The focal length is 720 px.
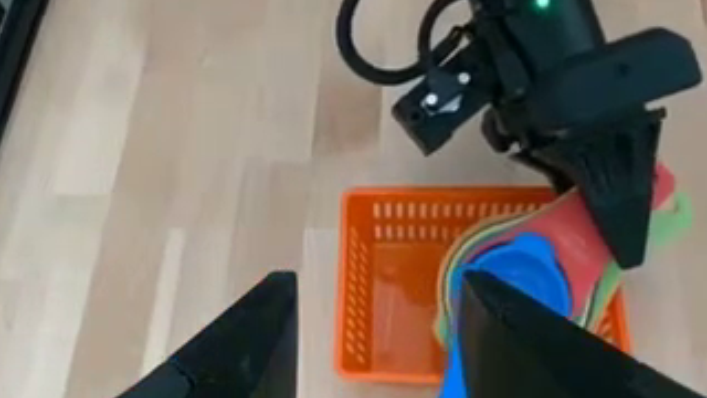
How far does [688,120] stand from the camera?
501 mm

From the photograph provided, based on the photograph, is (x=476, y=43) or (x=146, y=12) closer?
(x=476, y=43)

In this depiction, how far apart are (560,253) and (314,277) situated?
172 mm

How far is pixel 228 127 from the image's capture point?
0.523 m

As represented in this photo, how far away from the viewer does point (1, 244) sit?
0.490 meters

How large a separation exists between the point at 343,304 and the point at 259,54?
23.7cm

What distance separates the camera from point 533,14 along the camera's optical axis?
0.350 metres

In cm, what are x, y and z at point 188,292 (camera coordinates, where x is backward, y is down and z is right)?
(-46.6, 6.1, -10.8)

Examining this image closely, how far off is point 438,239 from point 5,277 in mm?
294

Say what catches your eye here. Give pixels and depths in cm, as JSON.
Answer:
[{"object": "coloured cups", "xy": [549, 270], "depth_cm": 34.0}]

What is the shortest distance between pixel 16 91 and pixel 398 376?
0.379m

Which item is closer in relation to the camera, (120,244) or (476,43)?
(476,43)

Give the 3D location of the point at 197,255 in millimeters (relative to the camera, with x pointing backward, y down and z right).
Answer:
(-479, 38, -105)

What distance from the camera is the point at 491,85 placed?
357 mm

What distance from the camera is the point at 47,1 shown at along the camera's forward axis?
0.592m

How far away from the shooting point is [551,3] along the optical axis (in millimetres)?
349

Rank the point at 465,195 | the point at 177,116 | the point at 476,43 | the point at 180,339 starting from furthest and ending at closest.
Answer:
1. the point at 177,116
2. the point at 180,339
3. the point at 465,195
4. the point at 476,43

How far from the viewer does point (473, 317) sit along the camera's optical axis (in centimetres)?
9.8
